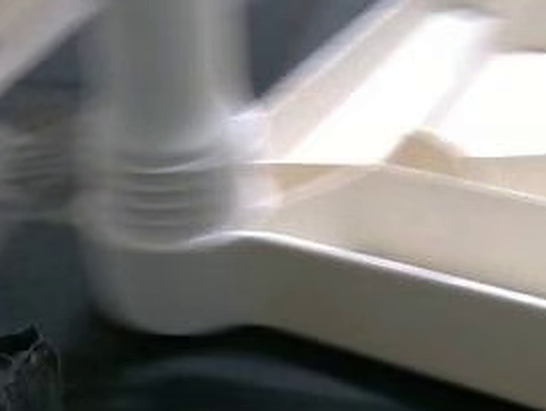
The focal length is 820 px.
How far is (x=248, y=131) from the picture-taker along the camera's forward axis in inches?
7.81

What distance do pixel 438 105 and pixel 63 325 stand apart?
6.65 inches

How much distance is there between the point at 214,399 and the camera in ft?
0.617

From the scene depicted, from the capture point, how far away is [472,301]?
18.7cm

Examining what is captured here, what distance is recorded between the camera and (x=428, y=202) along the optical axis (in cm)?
22.7

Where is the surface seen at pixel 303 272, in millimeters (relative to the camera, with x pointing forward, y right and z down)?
(199, 7, 17)

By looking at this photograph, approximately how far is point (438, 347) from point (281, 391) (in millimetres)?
39

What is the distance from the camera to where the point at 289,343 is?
0.666 ft

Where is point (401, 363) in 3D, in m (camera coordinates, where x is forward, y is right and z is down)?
(0.197, 0.031, 0.039)

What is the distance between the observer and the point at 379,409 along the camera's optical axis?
18.5 centimetres

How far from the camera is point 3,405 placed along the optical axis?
0.082m

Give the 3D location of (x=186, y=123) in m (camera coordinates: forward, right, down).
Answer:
(0.188, -0.020, -0.018)

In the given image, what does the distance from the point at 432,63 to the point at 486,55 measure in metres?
0.033

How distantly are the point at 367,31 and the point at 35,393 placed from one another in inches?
10.67

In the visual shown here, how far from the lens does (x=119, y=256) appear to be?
0.669 feet

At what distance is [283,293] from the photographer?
0.203m

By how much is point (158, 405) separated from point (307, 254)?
0.165ft
